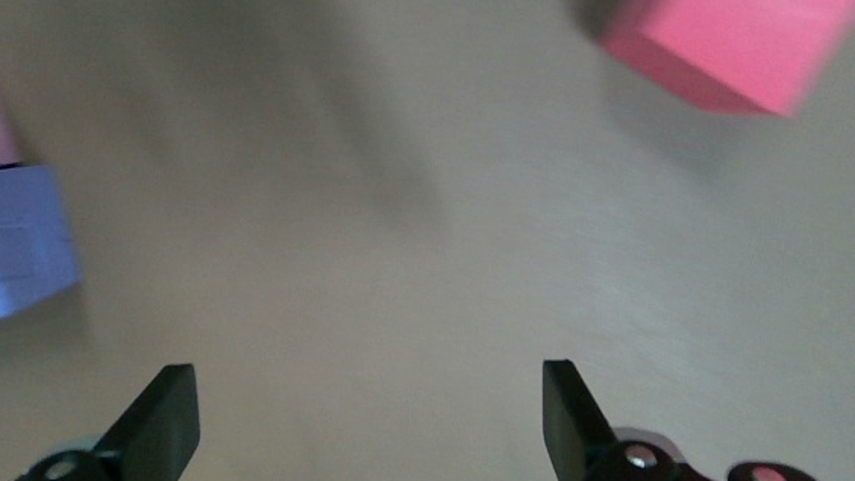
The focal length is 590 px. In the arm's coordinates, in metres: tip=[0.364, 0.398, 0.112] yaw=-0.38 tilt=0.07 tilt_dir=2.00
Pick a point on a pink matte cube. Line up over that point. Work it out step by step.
Pink matte cube: pixel (734, 17)
Where the gripper would land: (397, 264)
Gap right in the image ≈ 0.129 m
Gap up in the image ≈ 0.105 m
Image right, in the arm's axes = (cos(yaw), sin(yaw)) = (cos(-0.38), sin(-0.38)) = (0.929, -0.371)
Image up, in the arm's axes = (-sin(yaw), cos(yaw)) = (0.371, 0.929)
Move = gap right · image right + gap up · image up = 0.129 · (0.929, -0.371) + 0.105 · (0.371, 0.929) = (0.159, 0.050) m
New position = tip + move = (0.364, 0.398) + (0.159, 0.050) = (0.523, 0.448) m
Distance to move = √(0.159² + 0.050²) = 0.167 m
Lined up to begin with (within 0.02 m)? 0.167 ≥ 0.02, so no
